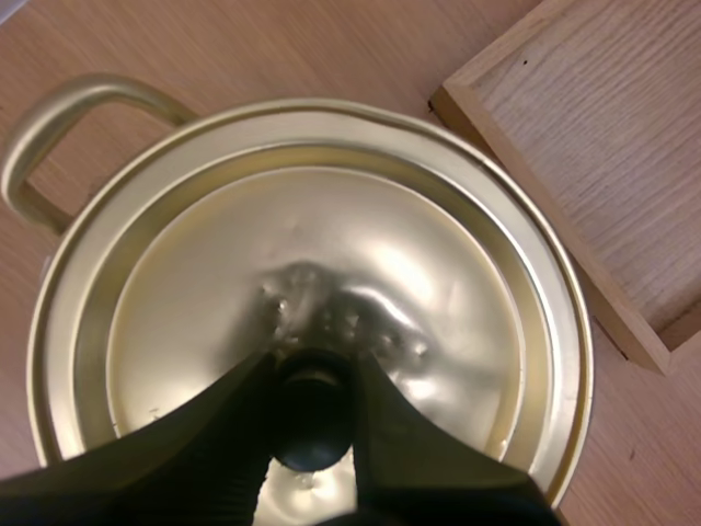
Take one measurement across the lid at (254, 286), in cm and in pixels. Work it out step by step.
True span ≈ 15.7 cm
Edges: (50, 270), (585, 313)
Span in pixels = sqrt((585 - 50)^2 + (313 - 270)^2) = 537 px
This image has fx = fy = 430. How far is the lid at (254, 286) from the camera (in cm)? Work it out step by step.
Depth = focal length * true span / span in pixels = 430 * 15.7 / 537 = 12.6 cm
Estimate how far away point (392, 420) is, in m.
0.078
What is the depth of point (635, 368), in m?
0.209
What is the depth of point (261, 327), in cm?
13.2
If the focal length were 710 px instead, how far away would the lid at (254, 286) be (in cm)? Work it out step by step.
Depth = focal length * true span / span in pixels = 710 * 15.7 / 537 = 20.8 cm
